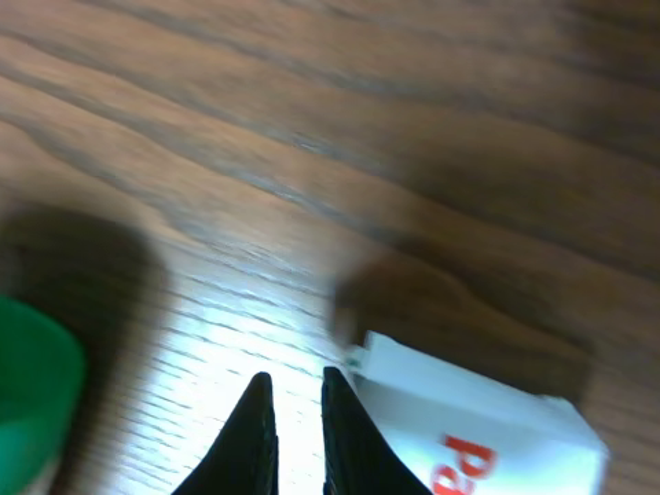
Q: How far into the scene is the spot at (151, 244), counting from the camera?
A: 12.6 centimetres.
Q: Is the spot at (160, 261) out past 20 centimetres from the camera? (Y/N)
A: N.
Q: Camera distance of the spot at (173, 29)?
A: 12.0 centimetres.
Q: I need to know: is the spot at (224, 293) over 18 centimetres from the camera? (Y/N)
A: N.
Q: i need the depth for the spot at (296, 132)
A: 11.9 centimetres.
